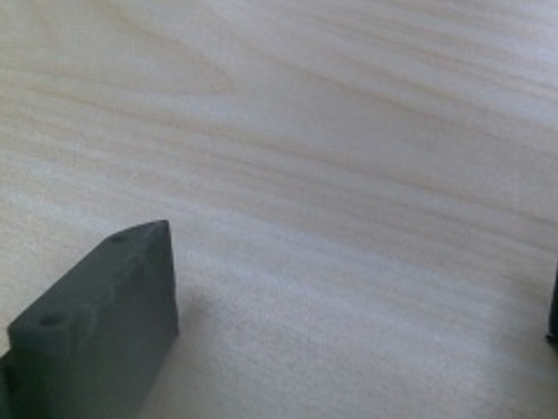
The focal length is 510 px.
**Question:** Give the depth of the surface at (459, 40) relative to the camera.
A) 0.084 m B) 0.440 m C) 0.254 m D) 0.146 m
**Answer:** D

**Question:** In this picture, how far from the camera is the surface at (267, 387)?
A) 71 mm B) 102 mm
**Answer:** B

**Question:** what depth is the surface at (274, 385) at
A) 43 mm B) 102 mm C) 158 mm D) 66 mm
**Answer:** B

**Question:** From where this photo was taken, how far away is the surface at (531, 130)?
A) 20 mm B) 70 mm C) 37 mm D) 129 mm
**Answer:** D

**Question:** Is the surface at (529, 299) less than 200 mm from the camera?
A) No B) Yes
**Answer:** B

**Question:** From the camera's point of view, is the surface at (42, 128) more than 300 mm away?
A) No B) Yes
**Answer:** A

